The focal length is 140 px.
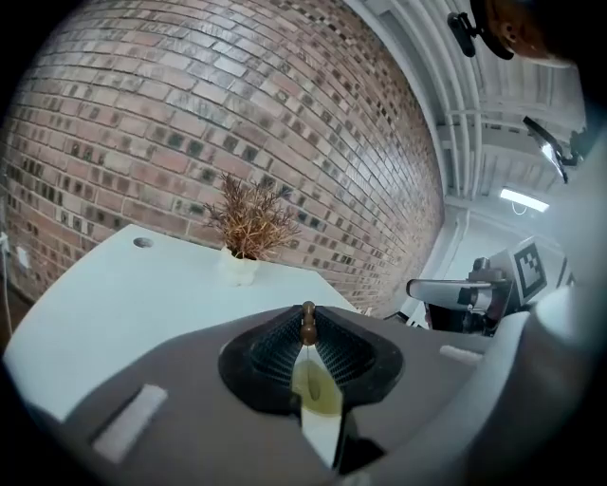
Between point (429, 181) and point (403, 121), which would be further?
point (429, 181)

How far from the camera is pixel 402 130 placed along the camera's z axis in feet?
2.393

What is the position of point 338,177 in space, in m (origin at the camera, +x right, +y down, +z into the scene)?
(0.153, -0.288, 0.609)

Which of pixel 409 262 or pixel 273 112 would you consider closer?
pixel 273 112

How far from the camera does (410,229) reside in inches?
49.83

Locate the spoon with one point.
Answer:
(309, 325)

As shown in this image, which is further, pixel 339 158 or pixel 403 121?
pixel 403 121

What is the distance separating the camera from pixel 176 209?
13.76 inches

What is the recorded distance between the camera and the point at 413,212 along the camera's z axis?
1.194 m

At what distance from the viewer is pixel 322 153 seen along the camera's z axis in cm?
53.0

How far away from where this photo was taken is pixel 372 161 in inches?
26.88

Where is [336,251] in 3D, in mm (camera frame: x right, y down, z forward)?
(176, 60, 780)

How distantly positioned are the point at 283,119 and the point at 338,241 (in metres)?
0.613

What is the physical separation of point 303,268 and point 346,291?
50.5 centimetres

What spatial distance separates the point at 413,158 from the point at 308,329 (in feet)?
4.565

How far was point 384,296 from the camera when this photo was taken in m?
1.565

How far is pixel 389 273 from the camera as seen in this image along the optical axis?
1.355 m

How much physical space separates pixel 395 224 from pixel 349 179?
687 mm
